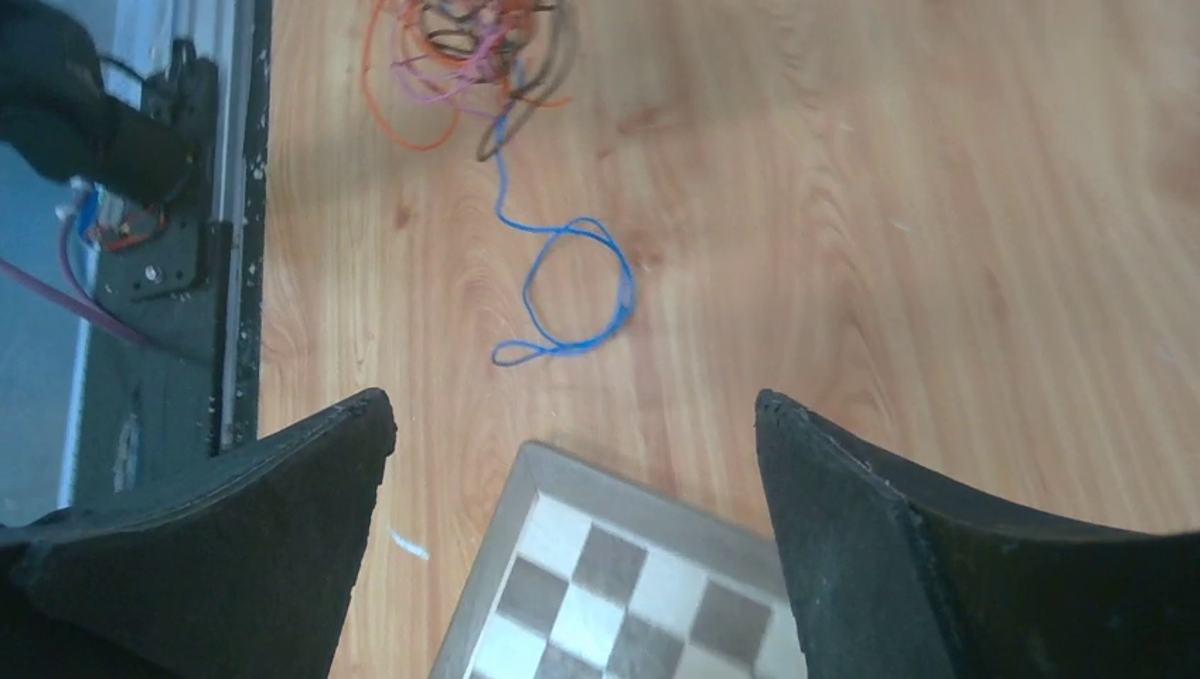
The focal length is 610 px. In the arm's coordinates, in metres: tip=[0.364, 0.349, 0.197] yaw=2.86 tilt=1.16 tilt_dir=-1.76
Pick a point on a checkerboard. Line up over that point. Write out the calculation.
Checkerboard: at (610, 608)
Going straight down, the gripper lands at: (660, 459)
Gap right in the image ≈ -0.024 m
Gap up in the image ≈ -0.072 m
Image right, in the arm's axes = (cos(yaw), sin(yaw)) = (cos(2.86), sin(2.86)) = (-0.961, 0.278)
Image up, in the arm's axes = (-sin(yaw), cos(yaw)) = (-0.278, -0.961)
Move = gap right × image right + gap up × image up = -0.024 × (-0.961, 0.278) + (-0.072) × (-0.278, -0.961) = (0.043, 0.063) m
New position = tip + move = (0.364, 0.349) + (0.043, 0.063) = (0.407, 0.412) m
Length of the move = √(0.043² + 0.063²) = 0.076 m
Lined up already (within 0.02 m)? 0.076 ≥ 0.02, so no
